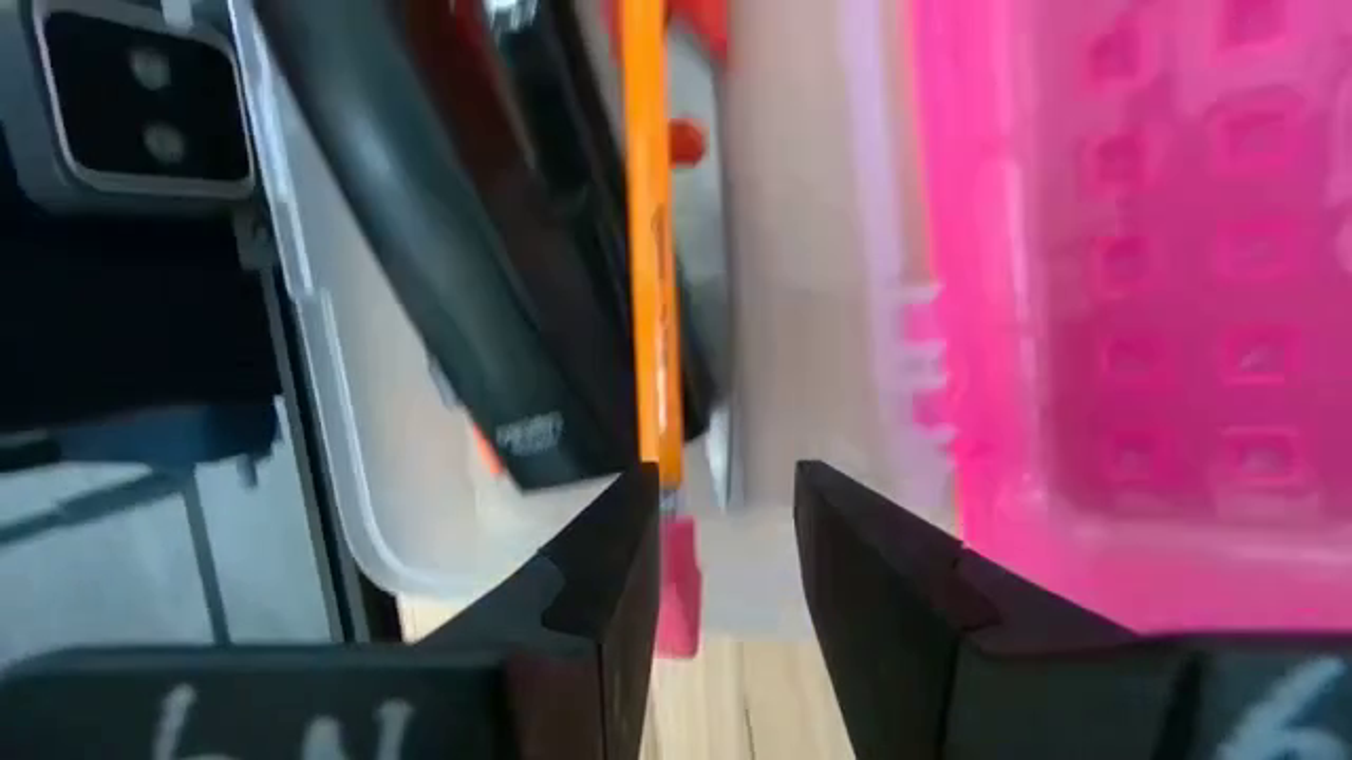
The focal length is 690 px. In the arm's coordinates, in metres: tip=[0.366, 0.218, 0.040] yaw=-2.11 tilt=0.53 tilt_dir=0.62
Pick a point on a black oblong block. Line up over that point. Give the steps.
Black oblong block: at (508, 317)
Where the gripper would land: (822, 442)
Error right in the picture ~ -0.047 m
Error up in the picture ~ 0.028 m
Picture right, in the arm's axes = (cos(yaw), sin(yaw)) = (cos(-2.11), sin(-2.11)) = (-0.513, -0.858)
Picture up, in the arm's axes = (-sin(yaw), cos(yaw)) = (0.858, -0.513)
Move = error right * picture right + error up * picture up = -0.047 * (-0.513, -0.858) + 0.028 * (0.858, -0.513) = (0.048, 0.026) m
Target = tip + move = (0.366, 0.218) + (0.048, 0.026) = (0.414, 0.244) m
Distance to move = sqrt(0.048**2 + 0.026**2) = 0.055 m
Lined up already (within 0.02 m)? 0.055 >= 0.02, so no
